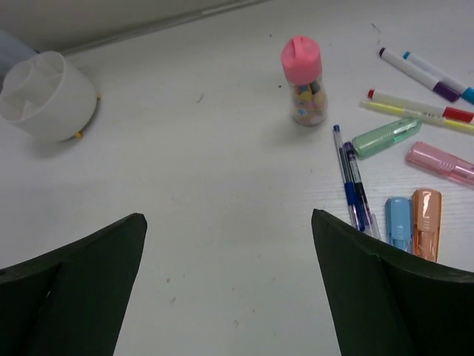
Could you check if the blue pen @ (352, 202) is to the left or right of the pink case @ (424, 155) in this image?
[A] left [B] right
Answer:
A
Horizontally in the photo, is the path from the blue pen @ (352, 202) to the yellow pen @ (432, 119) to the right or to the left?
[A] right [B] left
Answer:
A
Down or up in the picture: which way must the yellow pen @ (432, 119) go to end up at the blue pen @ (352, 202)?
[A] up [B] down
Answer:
B
